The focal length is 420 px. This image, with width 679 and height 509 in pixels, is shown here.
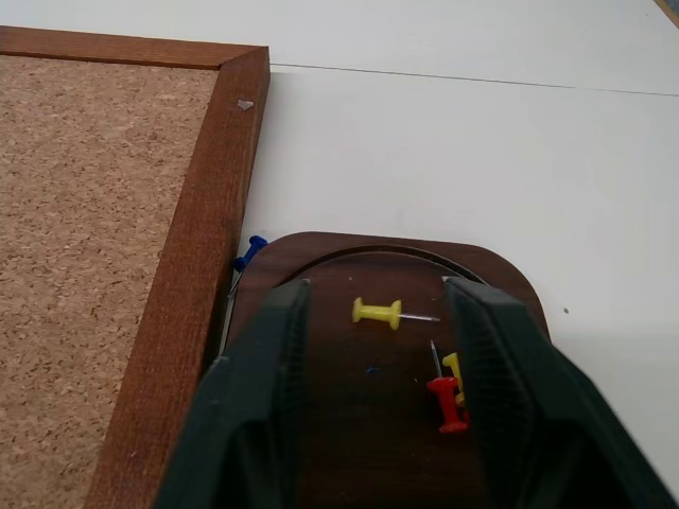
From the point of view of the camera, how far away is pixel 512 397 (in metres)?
0.065

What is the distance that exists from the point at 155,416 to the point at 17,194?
90 mm

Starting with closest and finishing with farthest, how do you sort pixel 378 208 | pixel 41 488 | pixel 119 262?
pixel 41 488 < pixel 119 262 < pixel 378 208

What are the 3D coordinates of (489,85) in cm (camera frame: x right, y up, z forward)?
(7.3, 8.0, 19.6)

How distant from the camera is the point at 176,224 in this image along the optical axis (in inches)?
5.03

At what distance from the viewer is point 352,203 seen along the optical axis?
0.488ft

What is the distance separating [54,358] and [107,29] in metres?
0.163

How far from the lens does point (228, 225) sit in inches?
5.03

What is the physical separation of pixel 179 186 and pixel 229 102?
0.043 meters

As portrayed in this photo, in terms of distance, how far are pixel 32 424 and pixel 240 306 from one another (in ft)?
0.178

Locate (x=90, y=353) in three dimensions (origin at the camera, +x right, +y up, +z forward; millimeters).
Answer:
(-62, -25, 106)

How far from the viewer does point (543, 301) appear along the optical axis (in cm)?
13.3

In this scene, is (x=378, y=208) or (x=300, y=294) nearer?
(x=300, y=294)

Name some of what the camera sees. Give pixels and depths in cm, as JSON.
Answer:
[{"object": "red pushpin", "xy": [446, 402], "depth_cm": 10.1}, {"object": "tray", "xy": [499, 269], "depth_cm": 12.9}, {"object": "yellow pushpin", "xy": [380, 312], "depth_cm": 11.7}, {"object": "blue pushpin", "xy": [247, 255], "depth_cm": 13.1}]

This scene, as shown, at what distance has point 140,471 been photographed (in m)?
0.090

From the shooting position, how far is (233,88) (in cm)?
16.4

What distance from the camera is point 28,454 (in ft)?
0.302
